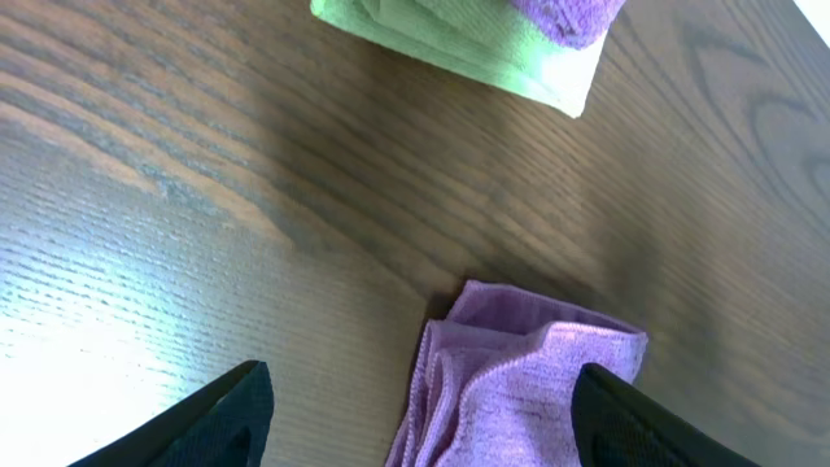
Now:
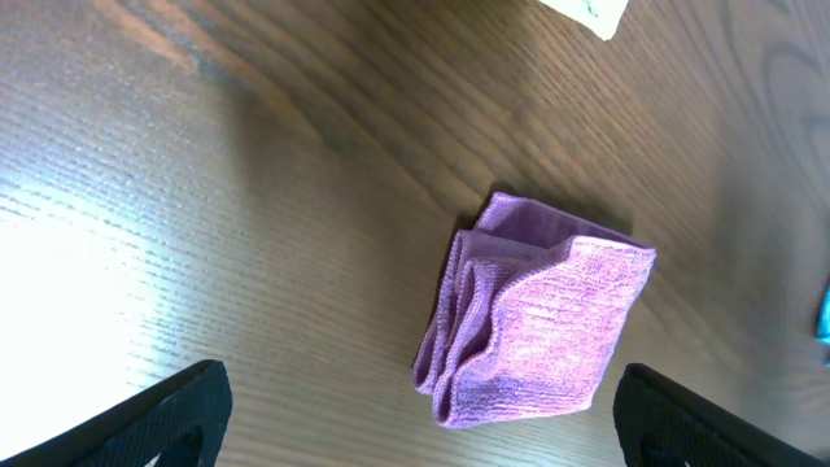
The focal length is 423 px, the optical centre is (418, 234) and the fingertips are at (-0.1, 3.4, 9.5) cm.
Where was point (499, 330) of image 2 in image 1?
[467, 423]
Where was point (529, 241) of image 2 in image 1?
[506, 329]
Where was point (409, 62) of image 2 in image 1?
[377, 161]
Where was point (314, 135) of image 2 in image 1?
[287, 241]
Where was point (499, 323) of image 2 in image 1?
[468, 415]
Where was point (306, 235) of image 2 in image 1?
[285, 340]
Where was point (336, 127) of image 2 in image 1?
[308, 232]
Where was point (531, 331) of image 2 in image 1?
[514, 427]
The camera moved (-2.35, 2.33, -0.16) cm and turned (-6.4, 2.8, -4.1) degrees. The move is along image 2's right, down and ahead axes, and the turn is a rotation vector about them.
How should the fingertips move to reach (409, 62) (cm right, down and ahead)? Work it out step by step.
Same point in image 1: (377, 161)
Lens distortion: small
Corrected for the turn = (377, 161) rotated by (6.4, -2.8, 4.1) degrees = (362, 107)
Shift in x = 362 - 409 = -47 px
Pixels from centre = 362 - 418 = -56 px
Depth = (focal length * move right - pixels from centre * move ahead) / shift = (423 * (-2.35) - (-56) * (-0.16)) / (-47) = (-994.05 - 8.96) / (-47) = -1003.01 / (-47) = 21.3 cm
Right of the camera = (x - centre x) * depth / focal length = (409 - 418) * 21.3 / 423 = -0.5 cm
Down from the camera = (y - centre y) * depth / focal length = (62 - 234) * 21.3 / 423 = -8.7 cm
From the fingertips = (right, down, depth) - fingertips = (-0.5, -8.7, 21.3) - (-0.1, 3.4, 9.5) = (-0.4, -12.1, 11.8) cm
Between the fingers? no
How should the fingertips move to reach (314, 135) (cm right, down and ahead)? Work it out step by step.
Same point in image 1: (287, 241)
Lens distortion: small
Corrected for the turn = (287, 241) rotated by (6.4, -2.8, 4.1) degrees = (265, 183)
Shift in x = 265 - 314 = -49 px
Pixels from centre = 265 - 418 = -153 px
Depth = (focal length * move right - pixels from centre * move ahead) / shift = (423 * (-2.35) - (-153) * (-0.16)) / (-49) = (-994.05 - 24.48) / (-49) = -1018.53 / (-49) = 20.8 cm
Right of the camera = (x - centre x) * depth / focal length = (314 - 418) * 20.8 / 423 = -5.1 cm
Down from the camera = (y - centre y) * depth / focal length = (135 - 234) * 20.8 / 423 = -4.9 cm
From the fingertips = (right, down, depth) - fingertips = (-5.1, -4.9, 20.8) - (-0.1, 3.4, 9.5) = (-5.0, -8.3, 11.3) cm
Between the fingers? no
